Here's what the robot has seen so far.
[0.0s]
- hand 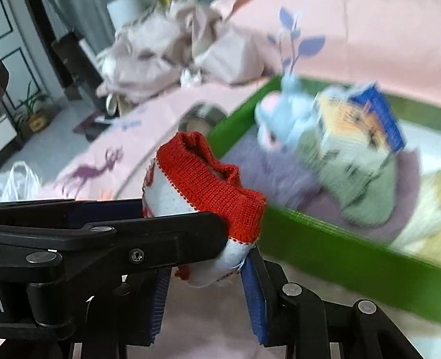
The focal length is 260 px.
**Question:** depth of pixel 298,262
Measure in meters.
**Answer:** 0.183 metres.

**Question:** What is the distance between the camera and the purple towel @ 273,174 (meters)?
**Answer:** 0.212 metres.

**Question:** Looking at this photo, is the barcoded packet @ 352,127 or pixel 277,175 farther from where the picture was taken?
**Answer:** Pixel 277,175.

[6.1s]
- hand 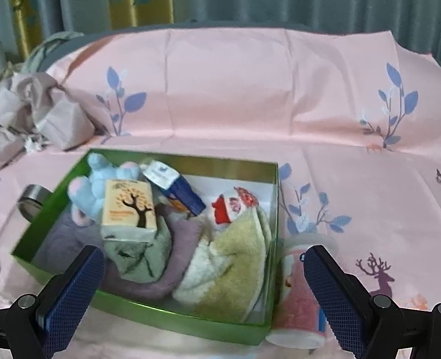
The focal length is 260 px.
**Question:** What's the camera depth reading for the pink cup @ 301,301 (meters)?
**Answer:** 0.197 metres.

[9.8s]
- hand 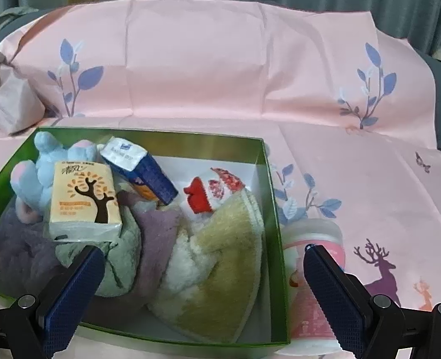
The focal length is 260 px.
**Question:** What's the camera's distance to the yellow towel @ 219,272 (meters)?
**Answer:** 0.203 metres.

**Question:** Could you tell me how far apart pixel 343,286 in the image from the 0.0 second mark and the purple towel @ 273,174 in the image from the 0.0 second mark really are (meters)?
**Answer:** 0.109 metres.

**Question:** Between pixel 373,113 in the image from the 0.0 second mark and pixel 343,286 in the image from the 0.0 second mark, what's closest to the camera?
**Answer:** Pixel 343,286 in the image from the 0.0 second mark.

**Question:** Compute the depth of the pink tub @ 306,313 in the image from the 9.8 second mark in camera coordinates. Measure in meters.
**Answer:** 0.155 metres.

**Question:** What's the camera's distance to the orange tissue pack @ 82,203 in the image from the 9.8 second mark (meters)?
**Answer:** 0.162 metres.

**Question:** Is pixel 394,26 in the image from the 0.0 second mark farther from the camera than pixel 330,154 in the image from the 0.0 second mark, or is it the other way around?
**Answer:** Pixel 394,26 in the image from the 0.0 second mark.

